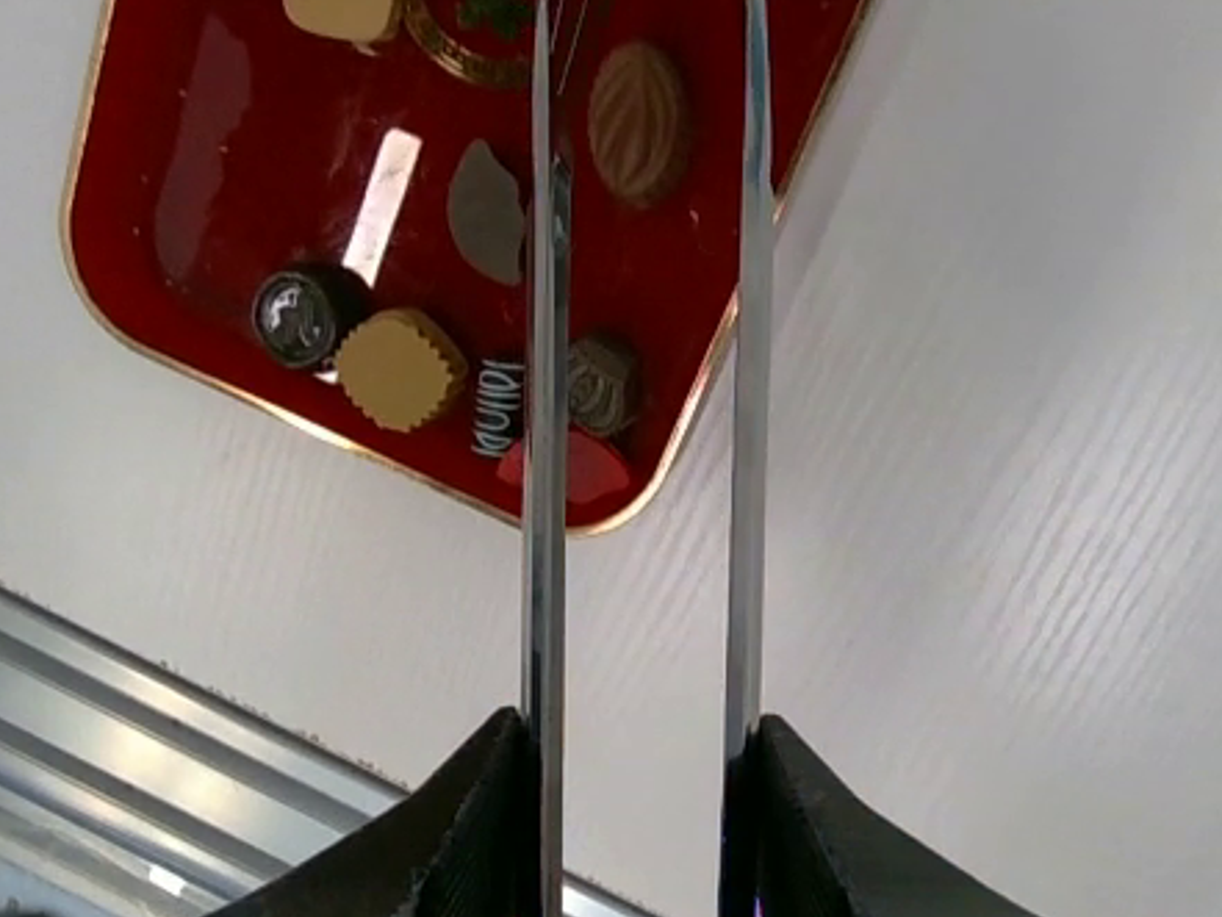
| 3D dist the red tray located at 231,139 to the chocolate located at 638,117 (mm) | 108 |
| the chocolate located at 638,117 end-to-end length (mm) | 35 |
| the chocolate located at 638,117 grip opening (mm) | 23 |
